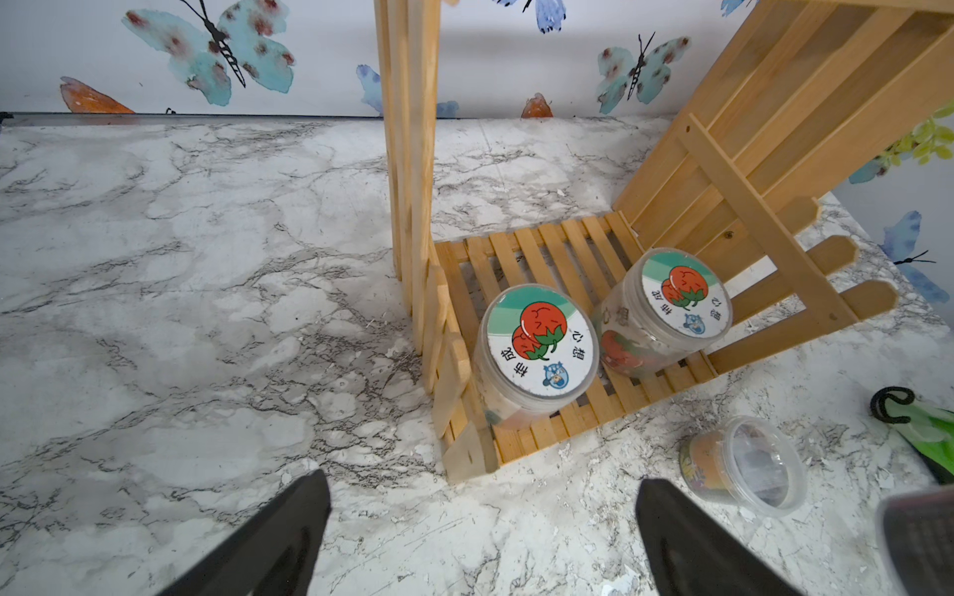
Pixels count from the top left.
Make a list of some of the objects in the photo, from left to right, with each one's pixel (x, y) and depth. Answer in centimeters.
1. clear plastic jar: [536, 352]; 22.0 cm
2. clear plastic jar: [670, 306]; 25.7 cm
3. clear plastic cup: [747, 462]; 26.6 cm
4. wooden shelf rack: [804, 94]; 23.8 cm

